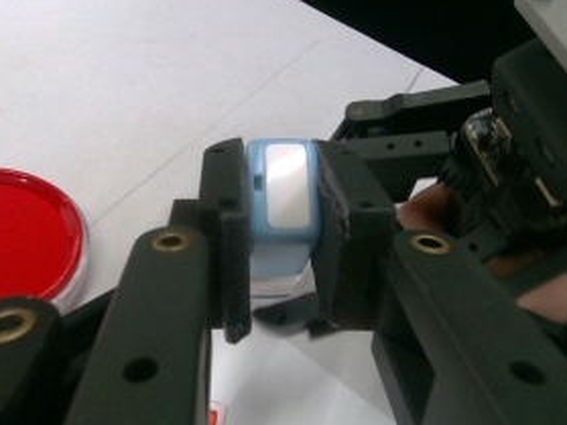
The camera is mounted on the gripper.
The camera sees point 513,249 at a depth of 15.4 cm.
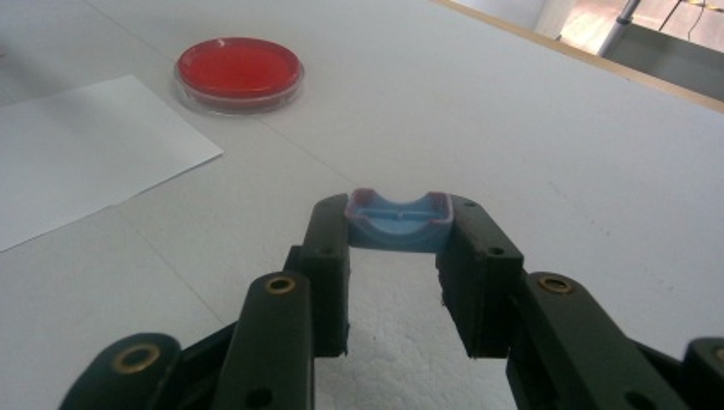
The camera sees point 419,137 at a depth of 23.0 cm.
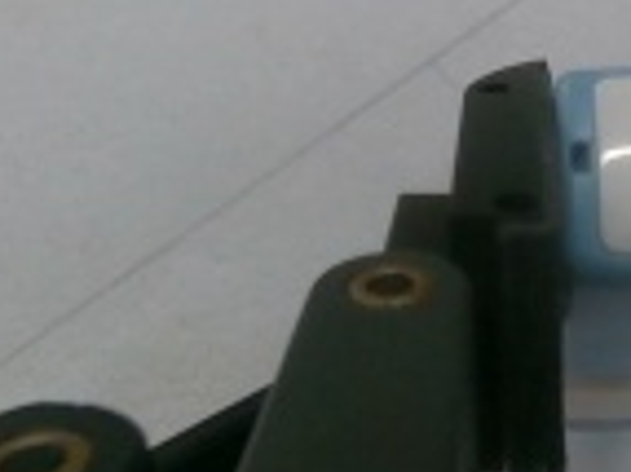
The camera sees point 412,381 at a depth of 6.8 cm.
